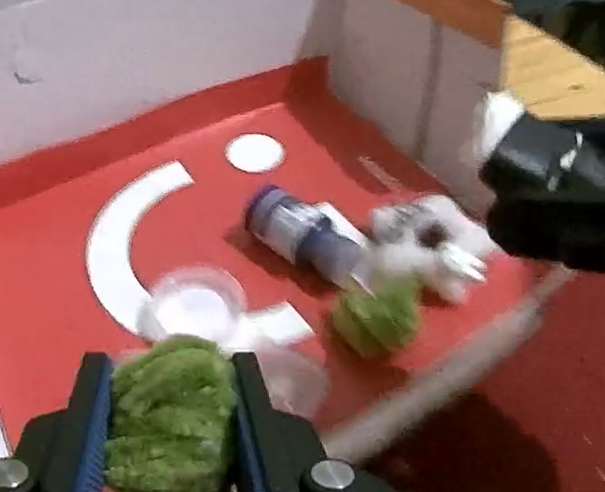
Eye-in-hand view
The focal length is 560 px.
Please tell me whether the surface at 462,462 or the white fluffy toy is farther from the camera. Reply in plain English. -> Of the surface at 462,462 and the white fluffy toy, the camera is farther from the white fluffy toy.
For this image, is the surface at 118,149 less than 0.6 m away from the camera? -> yes
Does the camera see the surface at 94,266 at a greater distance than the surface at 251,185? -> no
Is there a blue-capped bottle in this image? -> yes
